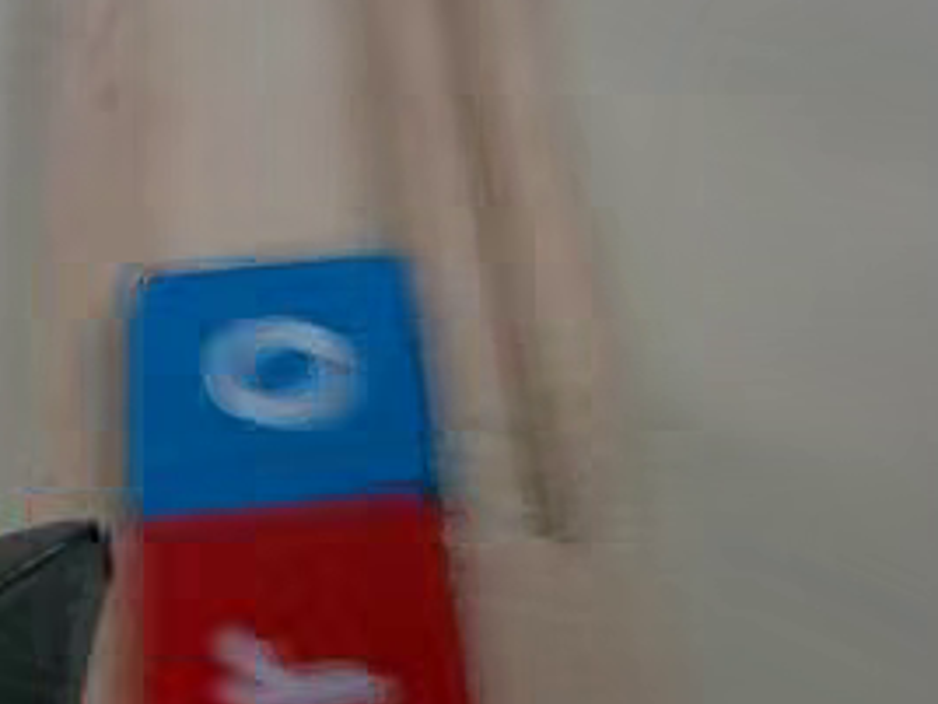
Please work out how wide the blue square plastic-looking block at pixel (274, 373) is. Measure in cm.
3.2

Between the blue square plastic-looking block at pixel (274, 373) and the red block at pixel (306, 698), which is further from where the shot was taken?
blue square plastic-looking block

